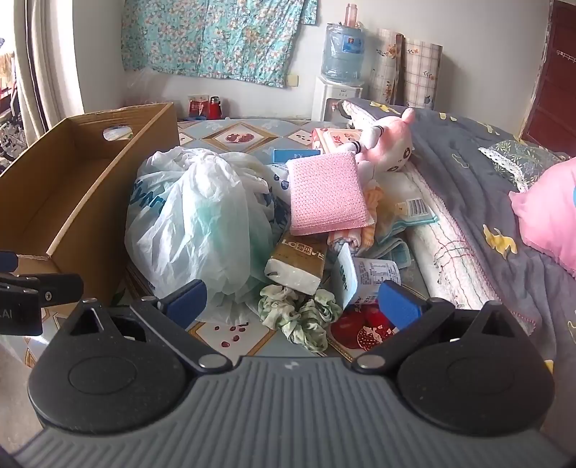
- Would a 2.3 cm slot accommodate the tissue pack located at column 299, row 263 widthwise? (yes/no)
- no
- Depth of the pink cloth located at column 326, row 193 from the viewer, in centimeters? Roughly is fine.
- 32 cm
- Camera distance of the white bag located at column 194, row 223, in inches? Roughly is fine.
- 9 in
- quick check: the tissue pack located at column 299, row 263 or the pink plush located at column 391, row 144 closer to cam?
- the tissue pack
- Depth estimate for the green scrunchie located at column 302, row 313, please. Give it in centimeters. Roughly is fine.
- 26 cm
